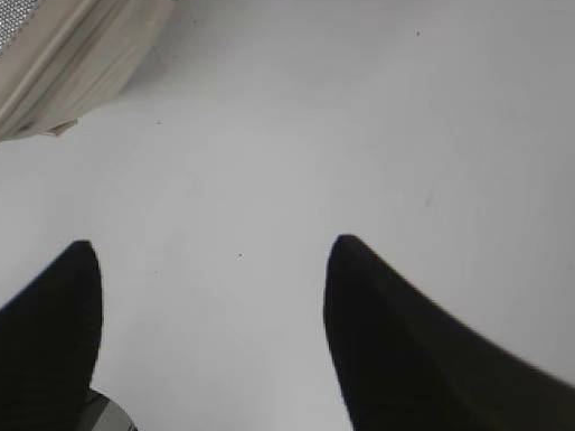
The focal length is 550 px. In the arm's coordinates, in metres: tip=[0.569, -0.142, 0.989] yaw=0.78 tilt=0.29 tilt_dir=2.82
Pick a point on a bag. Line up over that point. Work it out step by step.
Bag: pixel (1, 27)
Where the gripper would land: (253, 154)
Offset right in the picture ≈ -0.079 m
Offset up in the picture ≈ 0.061 m
Picture right, in the arm's axes = (cos(yaw), sin(yaw)) = (cos(0.78), sin(0.78)) = (0.711, 0.703)
Picture up, in the arm's axes = (-sin(yaw), cos(yaw)) = (-0.703, 0.711)
Move = offset right · picture right + offset up · picture up = -0.079 · (0.711, 0.703) + 0.061 · (-0.703, 0.711) = (-0.099, -0.012) m
Goal = tip + move = (0.569, -0.142) + (-0.099, -0.012) = (0.470, -0.154) m
Distance to move = √((-0.099)² + (-0.012)²) = 0.100 m
Already lined up (within 0.02 m)? 0.100 ≥ 0.02, so no
